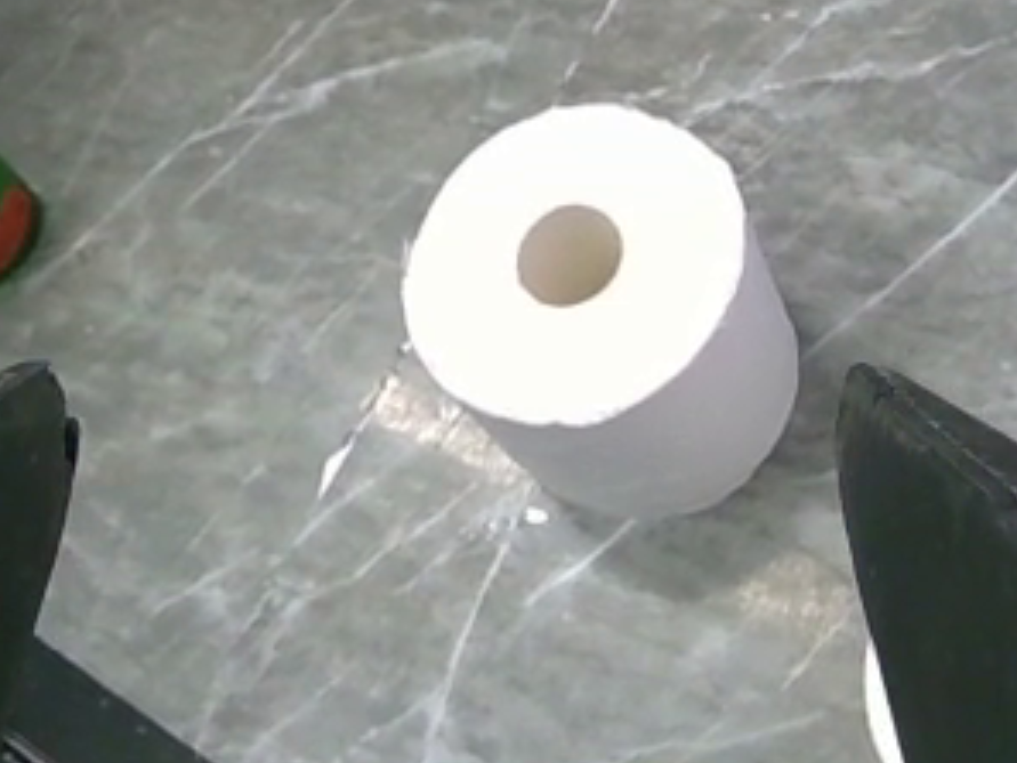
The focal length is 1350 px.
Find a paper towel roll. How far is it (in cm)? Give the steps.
Position in the image: (587, 292)
Opposite edges: (467, 159), (765, 456)
Span in the image = sqrt((765 - 467)^2 + (456 - 159)^2) = 421 px
Actual span ≈ 14.3 cm
Distance from the camera = focal length * actual span / span in the image = 1350 * 14.3 / 421 = 45.9 cm
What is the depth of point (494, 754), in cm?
45.8
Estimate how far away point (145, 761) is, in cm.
50.2
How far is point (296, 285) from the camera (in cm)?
57.8
